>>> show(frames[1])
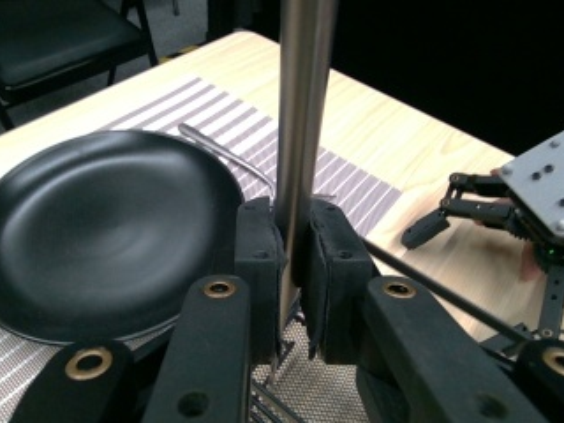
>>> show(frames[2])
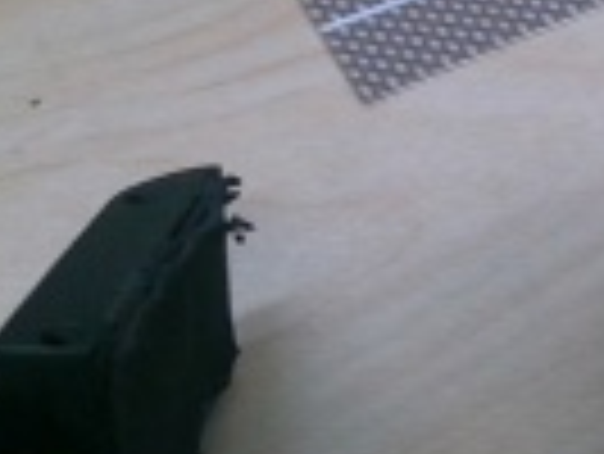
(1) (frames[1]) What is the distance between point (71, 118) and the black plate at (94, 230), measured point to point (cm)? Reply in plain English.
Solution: approx 17 centimeters
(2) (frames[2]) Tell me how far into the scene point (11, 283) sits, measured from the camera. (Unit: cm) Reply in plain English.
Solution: Point (11, 283) sits about 12 centimeters away.
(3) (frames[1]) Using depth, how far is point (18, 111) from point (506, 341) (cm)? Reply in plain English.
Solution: Roughly 156 centimeters in a straight line.
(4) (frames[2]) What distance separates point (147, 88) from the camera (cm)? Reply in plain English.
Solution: Depth: 13 centimeters.
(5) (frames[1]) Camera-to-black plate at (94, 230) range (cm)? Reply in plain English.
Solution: The depth is 30 centimeters.
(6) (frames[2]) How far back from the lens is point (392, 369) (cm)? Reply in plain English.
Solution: 11 centimeters from the camera.
